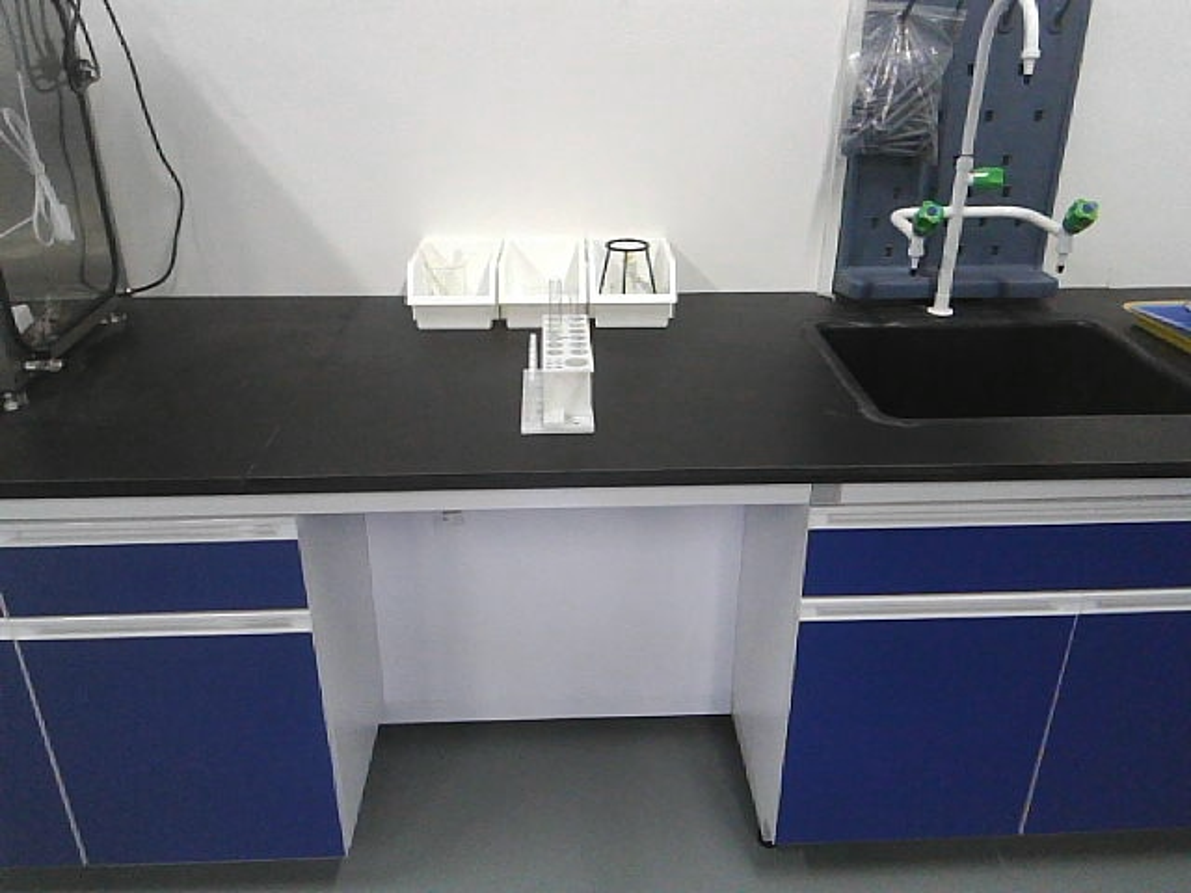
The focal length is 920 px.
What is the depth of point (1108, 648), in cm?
131.4
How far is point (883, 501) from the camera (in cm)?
119.9
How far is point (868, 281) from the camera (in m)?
1.717
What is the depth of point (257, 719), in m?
1.331
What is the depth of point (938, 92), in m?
1.628
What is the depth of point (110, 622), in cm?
125.6
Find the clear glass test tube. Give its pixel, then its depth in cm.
(561, 287), 178.4 cm
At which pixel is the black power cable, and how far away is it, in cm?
(127, 53), 159.8 cm
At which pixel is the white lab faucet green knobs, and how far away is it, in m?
(914, 222), 1.445 m
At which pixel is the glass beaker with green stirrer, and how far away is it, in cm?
(438, 279), 172.2 cm
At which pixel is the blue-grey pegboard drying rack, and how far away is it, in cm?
(897, 213), 170.0 cm
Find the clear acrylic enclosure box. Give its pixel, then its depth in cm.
(60, 279), 174.2 cm
